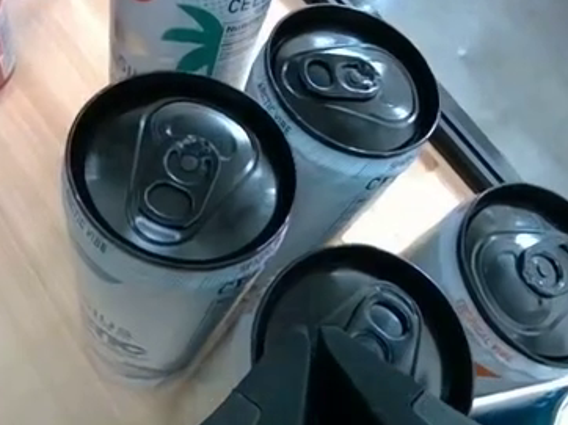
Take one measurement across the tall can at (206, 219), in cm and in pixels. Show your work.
Real size ≈ 5.2 cm
Edges: (72, 242), (290, 205)
Apparent size = √((290 - 72)² + (242 - 205)²) = 221 px
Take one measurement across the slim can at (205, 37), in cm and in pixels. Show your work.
Real size ≈ 5.4 cm
Edges: (112, 37), (256, 37)
Apparent size = 256 - 112 = 144 px
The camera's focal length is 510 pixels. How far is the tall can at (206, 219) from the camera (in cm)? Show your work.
Depth = focal length × real size / apparent size = 510 × 5.2 / 221 = 12.0 cm
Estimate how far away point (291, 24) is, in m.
0.15
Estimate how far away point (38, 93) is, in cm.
28.9
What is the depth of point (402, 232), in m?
0.38
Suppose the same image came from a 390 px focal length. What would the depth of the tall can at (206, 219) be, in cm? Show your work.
Depth = focal length × real size / apparent size = 390 × 5.2 / 221 = 9.2 cm
